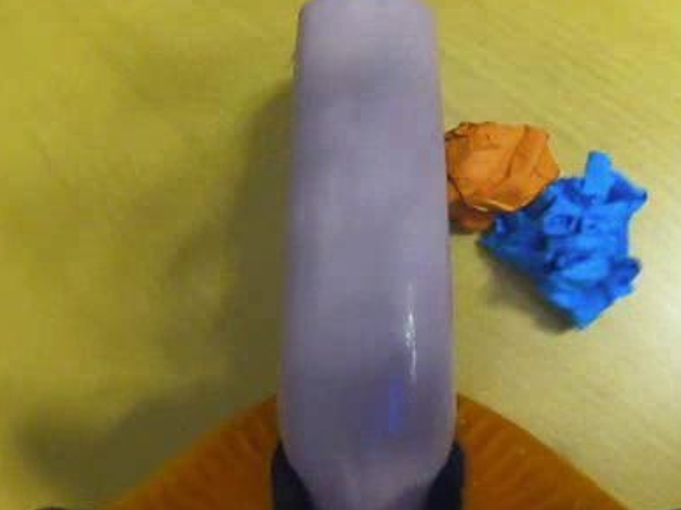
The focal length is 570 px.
Question: At what distance from the camera does pixel [581, 171] appear, in cm? Return JSON.
Answer: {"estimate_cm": 16.2}

Question: Estimate depth: pixel [227, 389]. In cm, please. Return JSON.
Answer: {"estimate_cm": 17.2}

Question: Distance of the broom located at [366, 206] from the lens, in cm? Return JSON.
Answer: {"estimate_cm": 11.9}

Question: Pixel [648, 196] vs pixel [307, 245], which is nearer the lens? Return JSON.
Answer: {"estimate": "pixel [307, 245]"}

Question: Estimate how far from the lens pixel [405, 391] is. In cm, please. Return JSON.
Answer: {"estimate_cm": 11.0}

Question: Which would the camera see as farther away: pixel [477, 266] or pixel [231, 20]? Return JSON.
Answer: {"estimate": "pixel [231, 20]"}

Question: Checking: how far is pixel [648, 196] from the broom located at [366, 206], in cm? Return JSON.
Answer: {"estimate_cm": 9.9}

